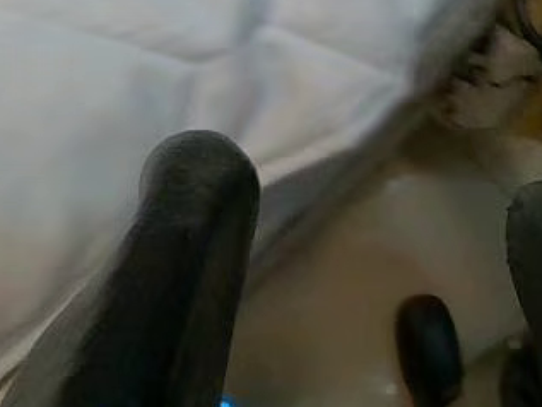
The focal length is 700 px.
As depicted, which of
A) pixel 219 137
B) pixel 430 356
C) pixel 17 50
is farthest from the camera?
pixel 430 356

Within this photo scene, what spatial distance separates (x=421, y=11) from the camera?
0.917 feet

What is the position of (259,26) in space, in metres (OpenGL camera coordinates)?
(-0.004, 0.062, -0.242)

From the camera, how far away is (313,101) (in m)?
0.26

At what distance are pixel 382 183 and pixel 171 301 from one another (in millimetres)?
803

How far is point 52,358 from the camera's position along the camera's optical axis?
0.07 meters

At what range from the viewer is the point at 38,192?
21.3cm

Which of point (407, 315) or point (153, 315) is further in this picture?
point (407, 315)

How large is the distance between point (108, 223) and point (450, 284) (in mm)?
674

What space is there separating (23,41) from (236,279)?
0.14 meters

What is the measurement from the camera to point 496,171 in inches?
34.82

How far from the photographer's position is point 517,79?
53.7 cm

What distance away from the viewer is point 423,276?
84.2 cm

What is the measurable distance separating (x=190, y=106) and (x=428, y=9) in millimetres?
115

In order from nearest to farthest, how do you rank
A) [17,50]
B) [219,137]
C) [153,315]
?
[153,315] → [219,137] → [17,50]

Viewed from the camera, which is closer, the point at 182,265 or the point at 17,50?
the point at 182,265

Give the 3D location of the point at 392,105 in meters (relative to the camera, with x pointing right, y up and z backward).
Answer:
(0.049, 0.040, -0.280)

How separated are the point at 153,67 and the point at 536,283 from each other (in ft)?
0.52

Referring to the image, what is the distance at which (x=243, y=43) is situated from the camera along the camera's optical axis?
0.788 feet

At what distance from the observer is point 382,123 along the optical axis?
28.2 cm

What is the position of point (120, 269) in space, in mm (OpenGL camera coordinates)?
(-15, -7, -72)

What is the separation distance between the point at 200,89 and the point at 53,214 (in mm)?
62

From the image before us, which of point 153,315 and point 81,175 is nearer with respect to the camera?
point 153,315
